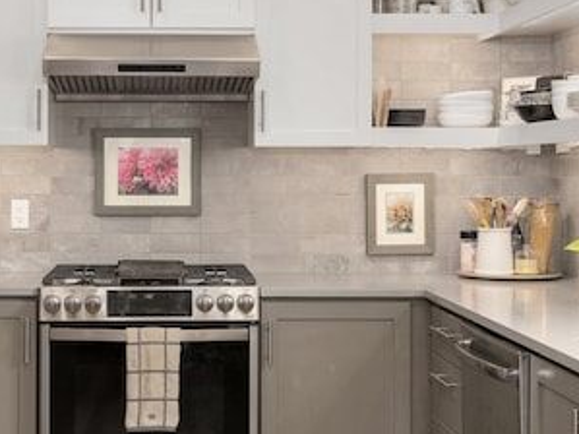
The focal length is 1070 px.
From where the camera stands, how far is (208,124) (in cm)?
443

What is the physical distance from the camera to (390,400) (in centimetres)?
397

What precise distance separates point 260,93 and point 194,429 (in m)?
1.28

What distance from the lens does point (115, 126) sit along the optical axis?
437 centimetres

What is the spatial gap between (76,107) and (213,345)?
1213mm

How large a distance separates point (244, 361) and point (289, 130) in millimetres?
920

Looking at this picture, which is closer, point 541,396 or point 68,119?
point 541,396

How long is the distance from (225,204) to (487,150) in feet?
3.66

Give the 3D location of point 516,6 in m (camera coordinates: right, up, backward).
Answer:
(0.84, 0.79, -4.06)

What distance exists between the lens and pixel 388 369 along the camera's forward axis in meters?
3.96

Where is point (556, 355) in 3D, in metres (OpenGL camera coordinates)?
(0.62, -0.32, -2.61)

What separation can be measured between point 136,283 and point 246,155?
88 cm

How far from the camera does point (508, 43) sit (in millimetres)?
4562

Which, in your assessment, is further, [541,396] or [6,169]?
[6,169]

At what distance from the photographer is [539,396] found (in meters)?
2.78

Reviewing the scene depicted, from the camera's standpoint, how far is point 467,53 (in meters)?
4.54

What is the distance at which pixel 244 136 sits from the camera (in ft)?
14.6

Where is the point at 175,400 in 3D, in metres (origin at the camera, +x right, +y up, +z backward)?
(-0.40, -0.64, -3.79)

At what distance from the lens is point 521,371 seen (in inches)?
113

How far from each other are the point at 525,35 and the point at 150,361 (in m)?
2.09

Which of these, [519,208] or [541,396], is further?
[519,208]
